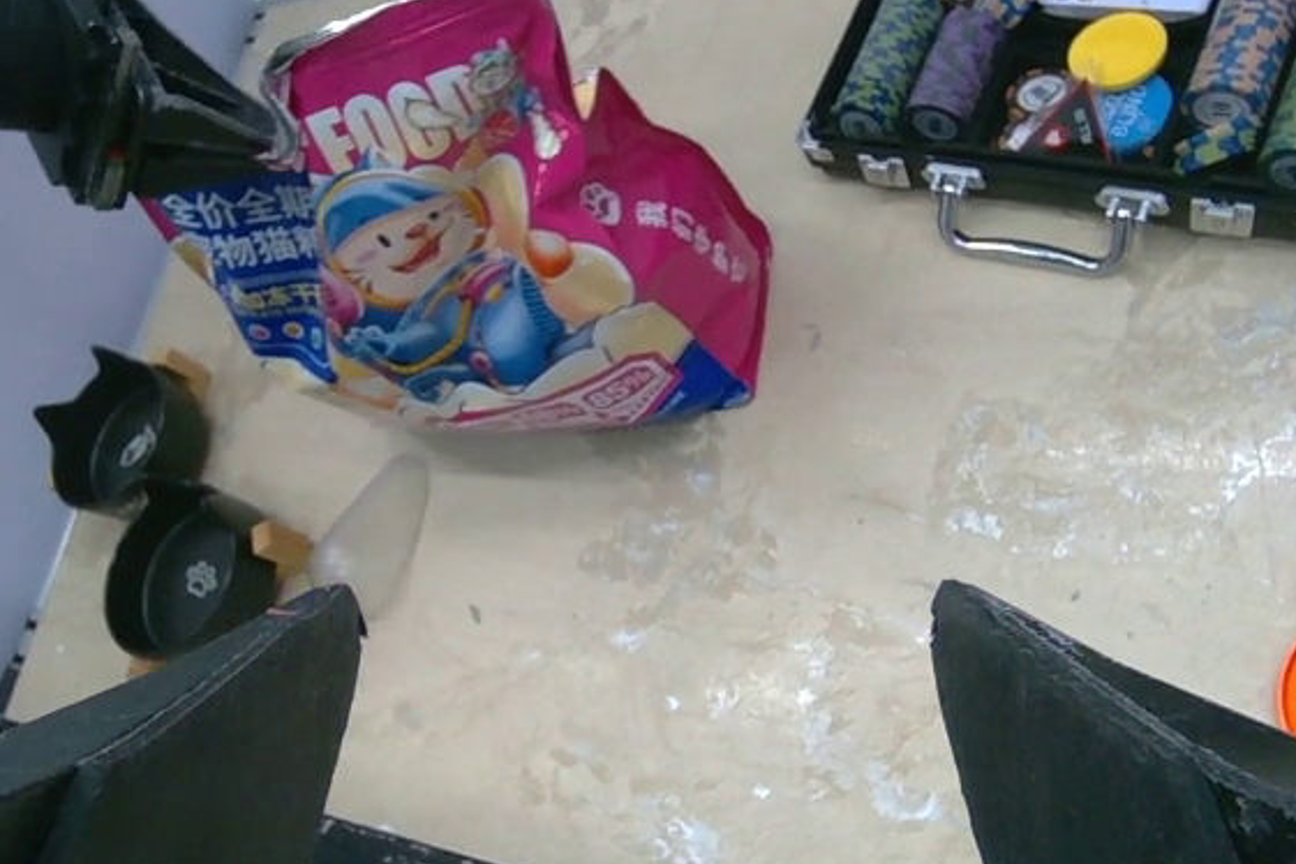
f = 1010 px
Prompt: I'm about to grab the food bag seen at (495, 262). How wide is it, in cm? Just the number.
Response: 25.9

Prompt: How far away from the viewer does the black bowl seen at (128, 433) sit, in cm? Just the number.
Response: 79.7

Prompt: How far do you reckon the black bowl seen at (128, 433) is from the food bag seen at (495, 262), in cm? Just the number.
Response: 46.3

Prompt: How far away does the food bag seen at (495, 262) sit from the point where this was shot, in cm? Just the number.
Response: 49.1

